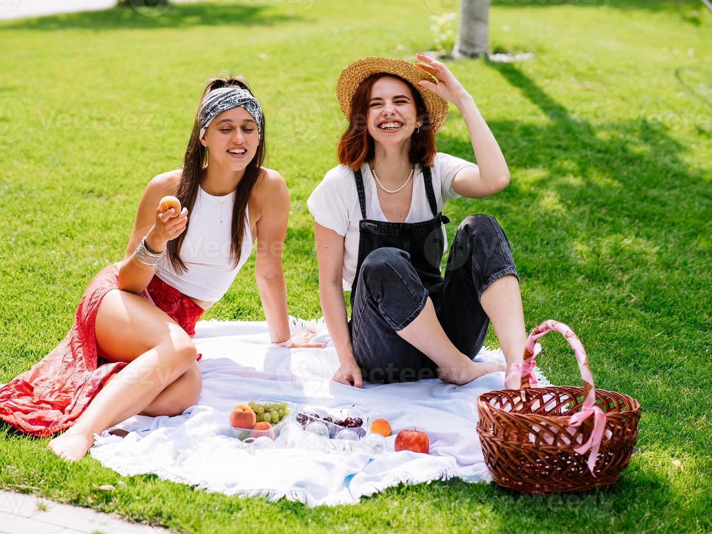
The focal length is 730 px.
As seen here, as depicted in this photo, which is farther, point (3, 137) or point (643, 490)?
point (3, 137)

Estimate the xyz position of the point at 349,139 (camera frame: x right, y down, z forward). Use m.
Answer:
(-0.03, -0.67, 3.83)

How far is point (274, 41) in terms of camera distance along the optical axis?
1150 cm

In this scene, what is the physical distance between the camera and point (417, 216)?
3.84 metres

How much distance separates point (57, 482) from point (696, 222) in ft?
17.8

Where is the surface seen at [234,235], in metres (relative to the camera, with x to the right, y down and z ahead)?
(-0.64, -0.17, 3.88)

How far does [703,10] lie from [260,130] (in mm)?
16090

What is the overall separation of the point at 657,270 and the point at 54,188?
5447mm

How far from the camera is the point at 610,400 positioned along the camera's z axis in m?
3.08

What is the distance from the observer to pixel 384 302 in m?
3.38

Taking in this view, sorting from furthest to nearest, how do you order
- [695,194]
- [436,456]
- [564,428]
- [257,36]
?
[257,36] → [695,194] → [436,456] → [564,428]

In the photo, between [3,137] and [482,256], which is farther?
[3,137]

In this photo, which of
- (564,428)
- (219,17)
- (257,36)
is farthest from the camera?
(219,17)

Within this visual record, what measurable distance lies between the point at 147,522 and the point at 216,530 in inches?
11.1

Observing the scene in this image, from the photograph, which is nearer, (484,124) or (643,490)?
(643,490)

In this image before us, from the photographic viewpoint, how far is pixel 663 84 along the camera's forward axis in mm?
9437

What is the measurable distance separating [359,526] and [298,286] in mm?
2803

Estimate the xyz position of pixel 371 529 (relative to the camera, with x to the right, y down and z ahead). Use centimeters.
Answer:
(6, 98, 275)

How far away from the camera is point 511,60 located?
391 inches

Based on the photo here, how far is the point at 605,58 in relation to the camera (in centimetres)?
1033

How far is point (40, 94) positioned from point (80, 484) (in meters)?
8.45

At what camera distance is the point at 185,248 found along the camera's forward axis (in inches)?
152

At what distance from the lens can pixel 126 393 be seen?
10.8 ft
